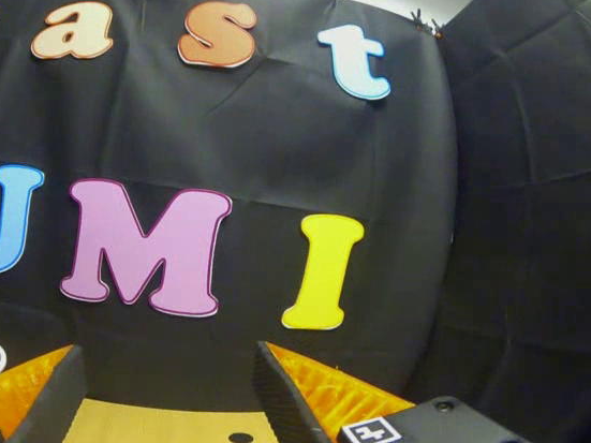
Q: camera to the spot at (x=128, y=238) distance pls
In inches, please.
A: 16.2 inches
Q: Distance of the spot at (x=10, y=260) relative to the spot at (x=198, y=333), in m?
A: 0.299 metres
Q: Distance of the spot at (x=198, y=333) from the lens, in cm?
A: 43.9 centimetres
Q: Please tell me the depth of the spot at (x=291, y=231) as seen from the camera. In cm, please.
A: 49.3 centimetres
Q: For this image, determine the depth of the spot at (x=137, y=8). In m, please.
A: 0.445 metres
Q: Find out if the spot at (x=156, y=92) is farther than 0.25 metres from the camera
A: yep
